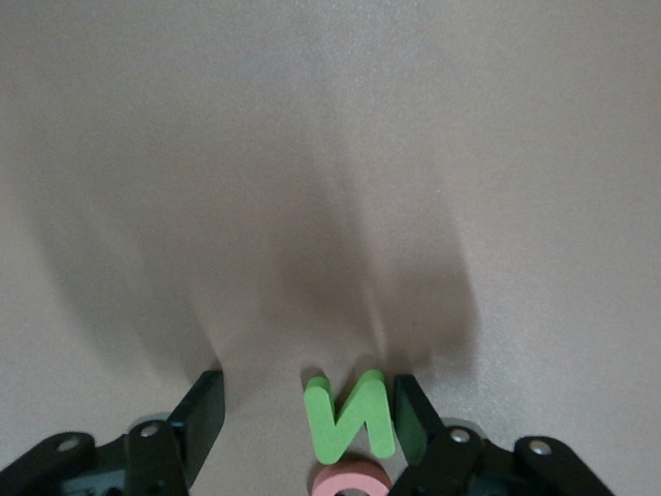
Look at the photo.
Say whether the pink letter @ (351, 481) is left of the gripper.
nope
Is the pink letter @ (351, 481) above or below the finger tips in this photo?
below
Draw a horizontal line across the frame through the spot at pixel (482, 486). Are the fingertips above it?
yep
